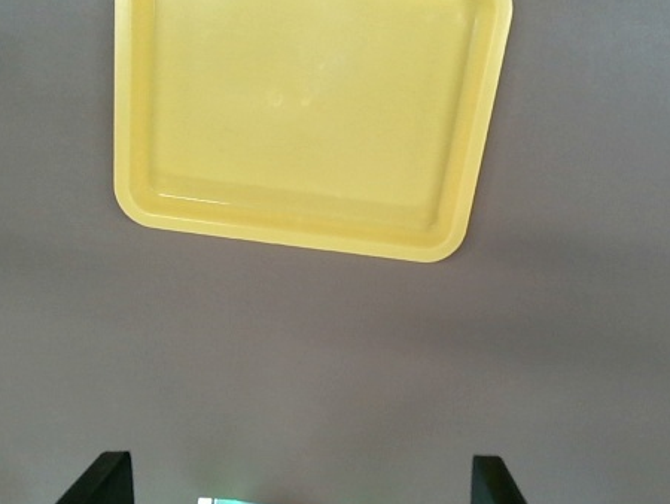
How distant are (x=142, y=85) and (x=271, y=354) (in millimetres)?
296

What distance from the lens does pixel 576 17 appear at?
1.670 ft

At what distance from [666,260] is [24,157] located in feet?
2.117

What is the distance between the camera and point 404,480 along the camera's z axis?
2.198ft

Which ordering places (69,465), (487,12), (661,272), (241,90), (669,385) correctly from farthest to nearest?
(69,465)
(669,385)
(661,272)
(241,90)
(487,12)

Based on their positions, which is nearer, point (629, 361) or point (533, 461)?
point (629, 361)

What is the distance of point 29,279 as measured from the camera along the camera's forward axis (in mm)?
599

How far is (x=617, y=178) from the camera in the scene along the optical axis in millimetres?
553

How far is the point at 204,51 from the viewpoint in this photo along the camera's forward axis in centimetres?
52.5

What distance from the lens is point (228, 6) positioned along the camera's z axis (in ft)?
1.682

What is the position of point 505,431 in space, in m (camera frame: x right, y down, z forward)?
(0.194, 0.204, 0.646)

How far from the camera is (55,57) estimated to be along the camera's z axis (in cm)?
52.9

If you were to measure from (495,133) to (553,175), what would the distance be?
0.235 feet

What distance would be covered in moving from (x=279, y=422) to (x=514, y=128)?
40.0 cm

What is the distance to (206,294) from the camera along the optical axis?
59.9cm

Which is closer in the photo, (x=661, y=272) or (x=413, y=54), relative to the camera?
(x=413, y=54)

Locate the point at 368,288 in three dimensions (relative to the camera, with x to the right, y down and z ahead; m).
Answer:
(0.035, 0.038, 0.594)

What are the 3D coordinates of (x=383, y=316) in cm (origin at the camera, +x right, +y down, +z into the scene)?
(5.1, 6.8, 60.4)

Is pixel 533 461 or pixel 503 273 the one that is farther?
pixel 533 461

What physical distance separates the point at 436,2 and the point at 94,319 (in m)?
0.463

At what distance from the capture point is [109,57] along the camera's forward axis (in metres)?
0.528

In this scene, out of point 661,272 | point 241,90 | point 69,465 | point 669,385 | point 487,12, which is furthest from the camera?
point 69,465

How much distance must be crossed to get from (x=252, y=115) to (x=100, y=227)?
191mm
